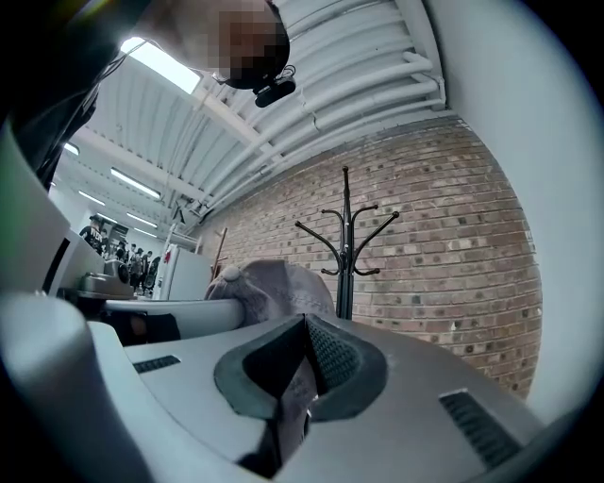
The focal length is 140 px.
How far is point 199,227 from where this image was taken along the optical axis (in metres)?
3.311

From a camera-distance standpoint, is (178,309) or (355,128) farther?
(355,128)

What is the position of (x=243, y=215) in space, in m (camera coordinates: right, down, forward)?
(-0.797, -0.341, 1.781)

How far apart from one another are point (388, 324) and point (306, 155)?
1.600 m

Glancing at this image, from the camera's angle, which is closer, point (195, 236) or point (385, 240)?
point (385, 240)

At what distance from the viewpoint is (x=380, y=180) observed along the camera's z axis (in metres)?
0.821

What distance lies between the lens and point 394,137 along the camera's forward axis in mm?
855

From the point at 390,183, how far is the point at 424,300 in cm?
68.5

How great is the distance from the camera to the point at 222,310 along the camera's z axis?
89 mm

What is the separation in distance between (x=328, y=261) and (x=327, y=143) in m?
1.164

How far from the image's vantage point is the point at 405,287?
56.0cm

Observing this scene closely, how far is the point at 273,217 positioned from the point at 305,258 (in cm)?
60.9

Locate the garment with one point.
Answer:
(274,289)

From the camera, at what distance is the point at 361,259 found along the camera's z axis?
2.400 feet

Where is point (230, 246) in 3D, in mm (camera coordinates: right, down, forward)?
(-938, 69, 1695)

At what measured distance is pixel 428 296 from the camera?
48.5 centimetres

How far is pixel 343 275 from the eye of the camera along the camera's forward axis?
18.59 inches

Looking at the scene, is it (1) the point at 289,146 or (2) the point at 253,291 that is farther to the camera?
(1) the point at 289,146
